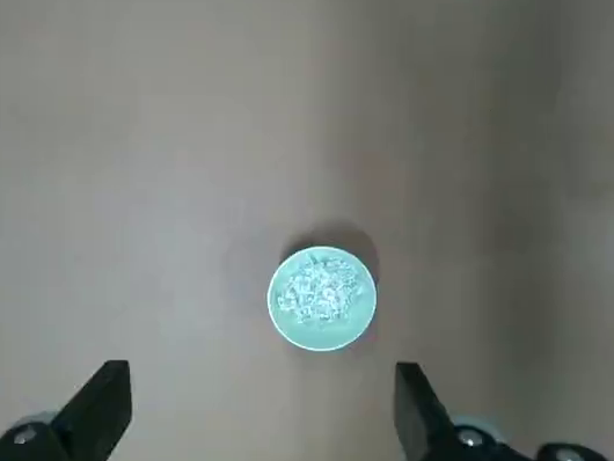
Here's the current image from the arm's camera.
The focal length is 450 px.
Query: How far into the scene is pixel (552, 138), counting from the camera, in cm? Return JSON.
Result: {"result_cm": 59.2}
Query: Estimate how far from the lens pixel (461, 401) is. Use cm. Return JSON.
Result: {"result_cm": 64.1}
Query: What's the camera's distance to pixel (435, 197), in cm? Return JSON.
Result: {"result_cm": 59.8}
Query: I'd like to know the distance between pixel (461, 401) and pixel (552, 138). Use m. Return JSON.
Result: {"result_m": 0.377}
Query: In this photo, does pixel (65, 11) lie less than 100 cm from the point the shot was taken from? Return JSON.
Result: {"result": true}
